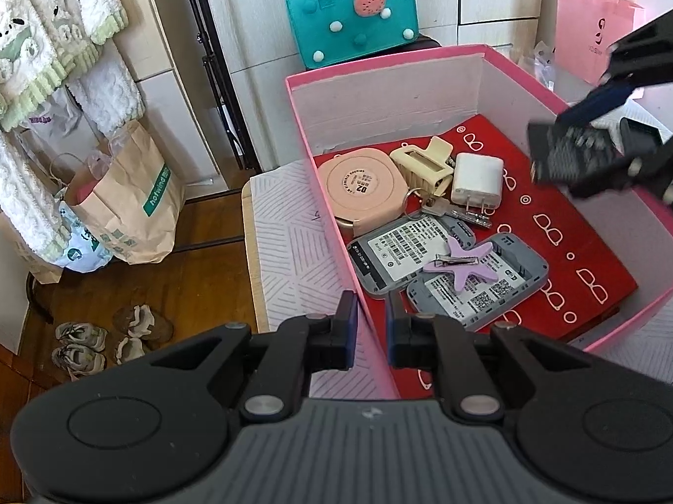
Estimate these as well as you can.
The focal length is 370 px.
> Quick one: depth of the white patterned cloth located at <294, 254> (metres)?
0.299 metres
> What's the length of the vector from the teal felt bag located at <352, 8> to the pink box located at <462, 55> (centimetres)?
51.3 centimetres
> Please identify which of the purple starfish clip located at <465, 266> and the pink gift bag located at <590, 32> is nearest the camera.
the purple starfish clip
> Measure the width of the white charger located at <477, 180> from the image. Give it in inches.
1.7 inches
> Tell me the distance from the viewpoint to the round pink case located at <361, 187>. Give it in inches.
12.2 inches
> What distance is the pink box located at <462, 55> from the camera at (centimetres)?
33.8 centimetres
